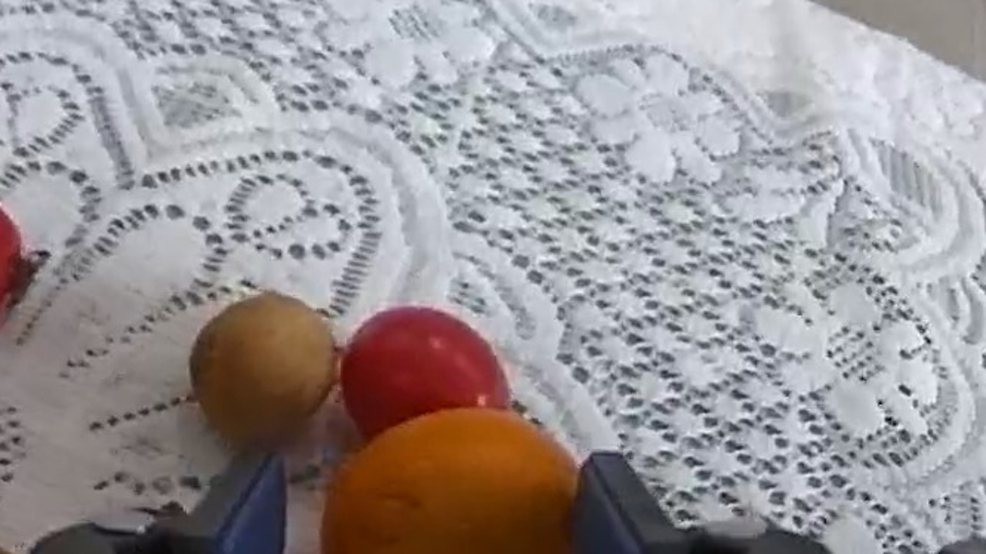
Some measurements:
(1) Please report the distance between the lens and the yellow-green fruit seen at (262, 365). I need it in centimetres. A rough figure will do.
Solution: 19 centimetres.
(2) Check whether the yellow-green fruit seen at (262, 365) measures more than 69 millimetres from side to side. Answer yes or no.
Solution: No.
